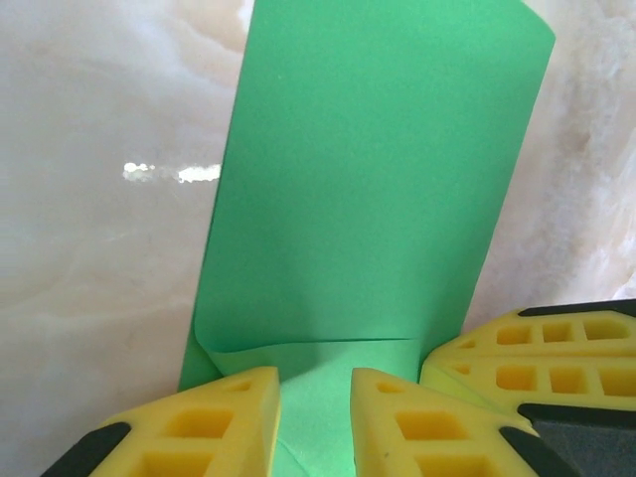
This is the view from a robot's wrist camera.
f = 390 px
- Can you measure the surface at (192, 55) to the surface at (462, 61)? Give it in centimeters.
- roughly 7.5 centimeters
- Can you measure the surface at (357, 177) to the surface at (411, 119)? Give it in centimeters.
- roughly 2.3 centimeters
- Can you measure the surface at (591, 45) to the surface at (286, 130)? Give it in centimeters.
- roughly 13.5 centimeters
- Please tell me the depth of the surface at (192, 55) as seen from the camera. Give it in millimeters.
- roughly 68 millimeters
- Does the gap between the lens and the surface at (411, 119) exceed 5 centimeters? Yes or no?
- yes
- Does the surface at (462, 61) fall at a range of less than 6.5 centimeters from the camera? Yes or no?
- no
